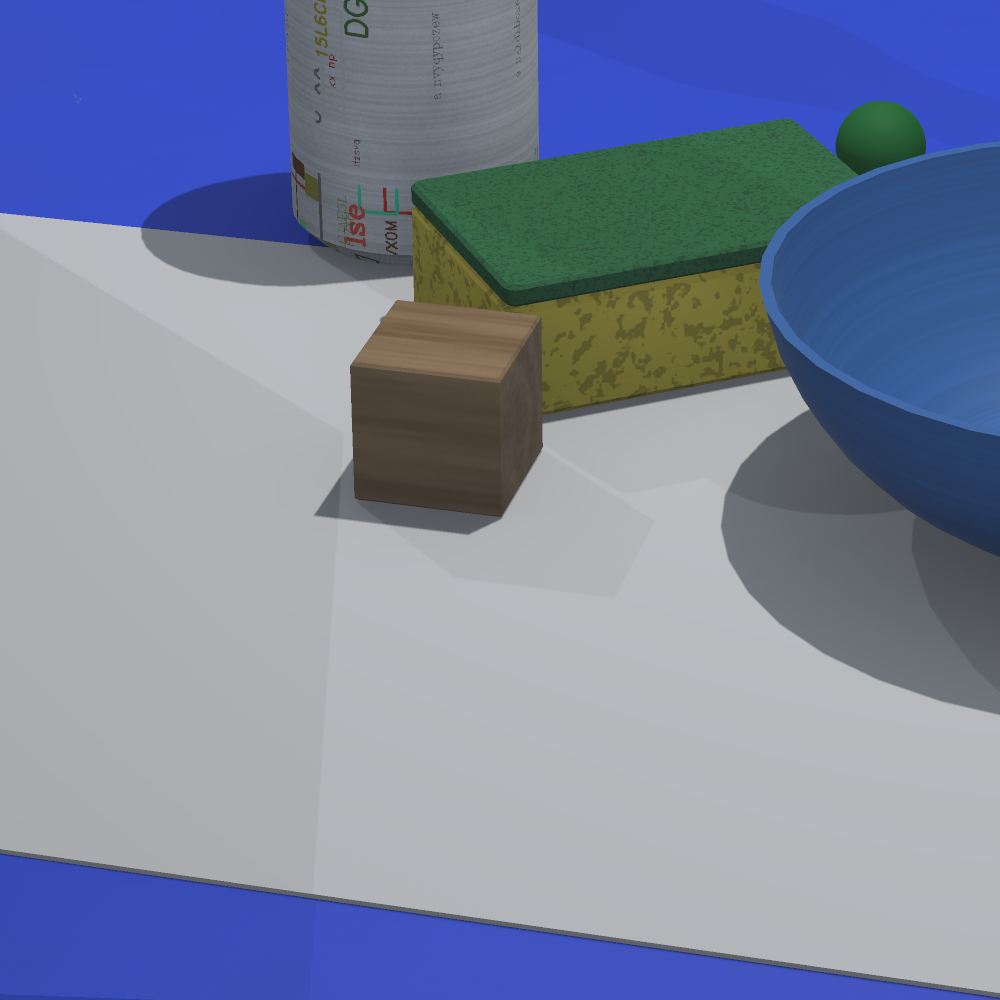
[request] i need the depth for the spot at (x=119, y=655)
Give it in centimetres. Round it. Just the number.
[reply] 98
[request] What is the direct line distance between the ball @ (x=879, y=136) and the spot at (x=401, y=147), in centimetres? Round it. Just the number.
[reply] 14
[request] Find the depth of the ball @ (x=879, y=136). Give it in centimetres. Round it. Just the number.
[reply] 120
